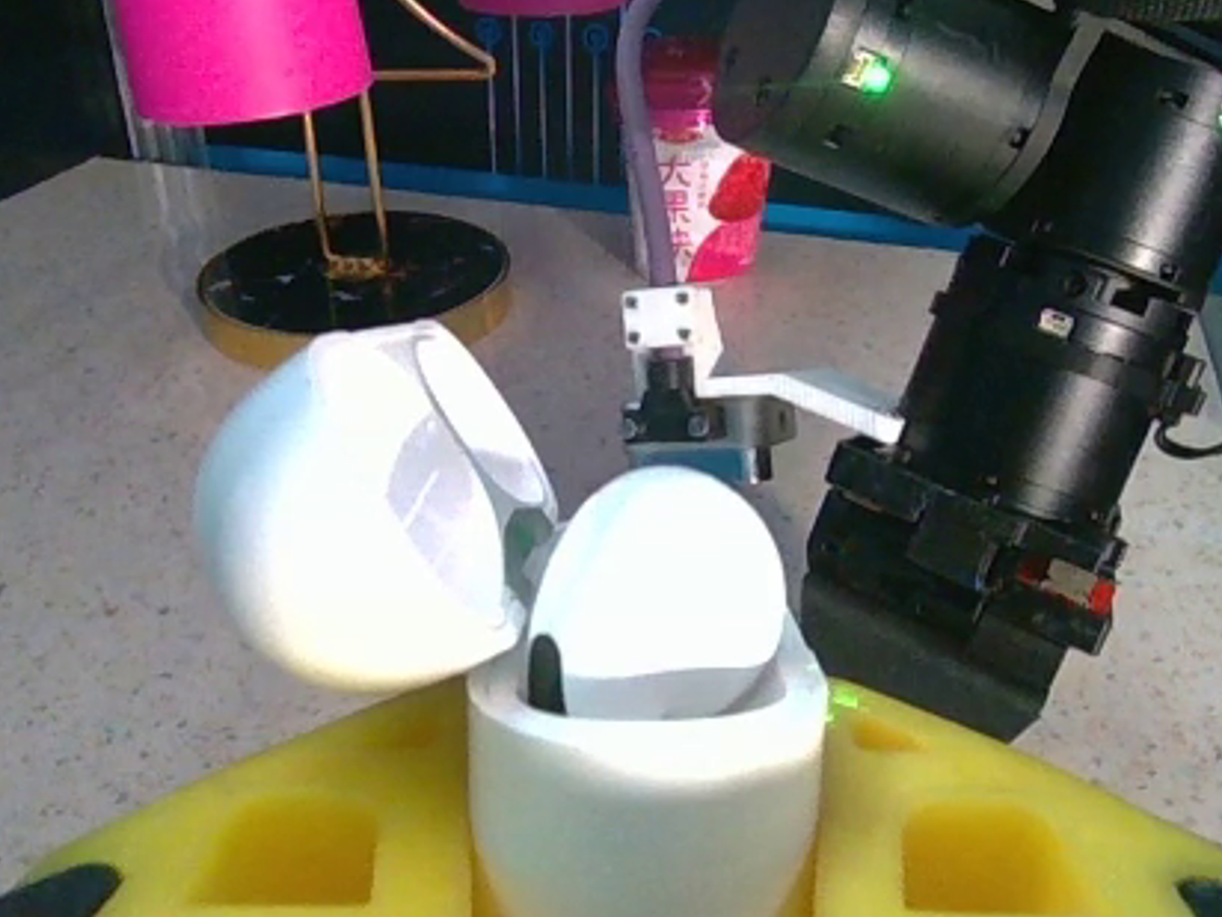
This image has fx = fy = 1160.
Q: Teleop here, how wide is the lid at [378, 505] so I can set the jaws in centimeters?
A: 2.4 cm
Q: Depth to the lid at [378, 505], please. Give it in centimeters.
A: 7.0 cm
